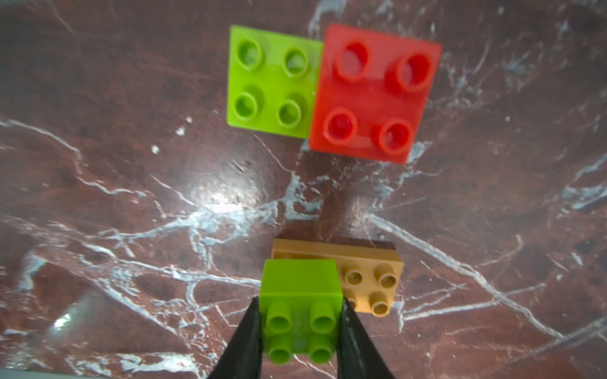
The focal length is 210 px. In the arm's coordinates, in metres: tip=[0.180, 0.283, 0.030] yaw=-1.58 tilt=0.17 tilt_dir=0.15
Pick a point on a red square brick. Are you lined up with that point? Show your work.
Red square brick: pixel (375, 92)
Going straight down, the gripper lands at: (299, 307)
Offset right in the image ≈ 0.021 m
Offset up in the image ≈ 0.082 m
Image right, in the arm's axes = (cos(yaw), sin(yaw)) = (cos(-1.58), sin(-1.58)) = (-0.009, -1.000)
Image up, in the arm's axes = (-sin(yaw), cos(yaw)) = (1.000, -0.009)
Move = offset right × image right + offset up × image up = 0.021 × (-0.009, -1.000) + 0.082 × (1.000, -0.009) = (0.082, -0.022) m
Goal = tip + move = (0.180, 0.283) + (0.082, -0.022) = (0.262, 0.261) m
Length of the move = √(0.082² + (-0.022)²) = 0.085 m
Lined up (within 0.02 m)? 0.085 ≥ 0.02, so no
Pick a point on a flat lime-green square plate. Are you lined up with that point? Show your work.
Flat lime-green square plate: pixel (272, 81)
Going straight down, the gripper lands at: (299, 307)
Offset right in the image ≈ -0.011 m
Offset up in the image ≈ 0.088 m
Image right, in the arm's axes = (cos(yaw), sin(yaw)) = (cos(-1.58), sin(-1.58)) = (-0.009, -1.000)
Image up, in the arm's axes = (-sin(yaw), cos(yaw)) = (1.000, -0.009)
Move = offset right × image right + offset up × image up = -0.011 × (-0.009, -1.000) + 0.088 × (1.000, -0.009) = (0.088, 0.010) m
Goal = tip + move = (0.180, 0.283) + (0.088, 0.010) = (0.268, 0.293) m
Length of the move = √(0.088² + 0.010²) = 0.089 m
Lined up (within 0.02 m)? 0.089 ≥ 0.02, so no
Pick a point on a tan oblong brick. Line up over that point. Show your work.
Tan oblong brick: pixel (371, 279)
Going straight down, the gripper lands at: (299, 307)
Offset right in the image ≈ 0.036 m
Offset up in the image ≈ 0.005 m
Image right, in the arm's axes = (cos(yaw), sin(yaw)) = (cos(-1.58), sin(-1.58)) = (-0.009, -1.000)
Image up, in the arm's axes = (-sin(yaw), cos(yaw)) = (1.000, -0.009)
Move = offset right × image right + offset up × image up = 0.036 × (-0.009, -1.000) + 0.005 × (1.000, -0.009) = (0.005, -0.036) m
Goal = tip + move = (0.180, 0.283) + (0.005, -0.036) = (0.185, 0.247) m
Length of the move = √(0.005² + (-0.036)²) = 0.036 m
Already lined up (within 0.02 m)? 0.036 ≥ 0.02, so no
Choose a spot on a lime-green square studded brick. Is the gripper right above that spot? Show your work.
Lime-green square studded brick: pixel (301, 285)
Going straight down, the gripper lands at: (299, 307)
Offset right in the image ≈ 0.001 m
Offset up in the image ≈ 0.016 m
Image right, in the arm's axes = (cos(yaw), sin(yaw)) = (cos(-1.58), sin(-1.58)) = (-0.009, -1.000)
Image up, in the arm's axes = (-sin(yaw), cos(yaw)) = (1.000, -0.009)
Move = offset right × image right + offset up × image up = 0.001 × (-0.009, -1.000) + 0.016 × (1.000, -0.009) = (0.016, -0.001) m
Goal = tip + move = (0.180, 0.283) + (0.016, -0.001) = (0.196, 0.282) m
Length of the move = √(0.016² + (-0.001)²) = 0.016 m
Lined up (within 0.02 m)? 0.016 < 0.02, so yes
